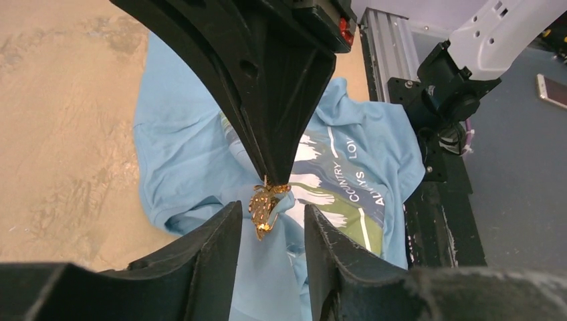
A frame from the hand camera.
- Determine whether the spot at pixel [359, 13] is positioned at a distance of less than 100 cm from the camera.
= Yes.
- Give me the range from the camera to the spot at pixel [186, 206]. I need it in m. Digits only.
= 0.324
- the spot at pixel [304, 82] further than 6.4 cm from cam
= Yes.
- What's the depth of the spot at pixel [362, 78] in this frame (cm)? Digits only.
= 52.2
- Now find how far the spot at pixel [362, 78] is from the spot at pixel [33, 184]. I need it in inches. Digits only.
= 19.7
